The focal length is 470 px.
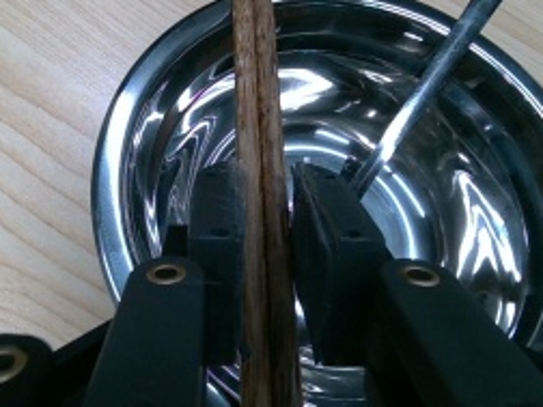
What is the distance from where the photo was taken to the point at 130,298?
0.064 meters

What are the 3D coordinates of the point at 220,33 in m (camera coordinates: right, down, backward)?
(-0.014, -0.046, -0.125)

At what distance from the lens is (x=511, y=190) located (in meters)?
0.149

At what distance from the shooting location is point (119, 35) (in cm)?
18.3

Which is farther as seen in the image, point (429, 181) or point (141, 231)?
point (429, 181)

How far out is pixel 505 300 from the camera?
14.0cm

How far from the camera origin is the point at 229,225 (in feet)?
0.260

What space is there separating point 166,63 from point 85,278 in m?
0.073

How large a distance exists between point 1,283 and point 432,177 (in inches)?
5.65

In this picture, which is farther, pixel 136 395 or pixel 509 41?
pixel 509 41

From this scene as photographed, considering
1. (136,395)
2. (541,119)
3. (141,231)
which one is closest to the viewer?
(136,395)

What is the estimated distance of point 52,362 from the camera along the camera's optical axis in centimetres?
5.8

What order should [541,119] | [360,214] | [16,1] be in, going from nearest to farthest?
[360,214], [541,119], [16,1]

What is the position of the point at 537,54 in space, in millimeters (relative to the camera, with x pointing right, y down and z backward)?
(124, -70, -228)

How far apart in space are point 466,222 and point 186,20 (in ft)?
0.348

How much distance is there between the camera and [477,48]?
149 millimetres

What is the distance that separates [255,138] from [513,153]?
8.9cm

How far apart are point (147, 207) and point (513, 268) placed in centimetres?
10.6

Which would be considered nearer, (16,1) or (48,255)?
(48,255)

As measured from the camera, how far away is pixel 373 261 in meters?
0.076

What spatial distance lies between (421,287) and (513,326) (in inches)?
3.18

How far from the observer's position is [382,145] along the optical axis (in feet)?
0.498

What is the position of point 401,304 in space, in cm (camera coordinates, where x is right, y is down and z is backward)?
(1.8, 1.4, -6.6)
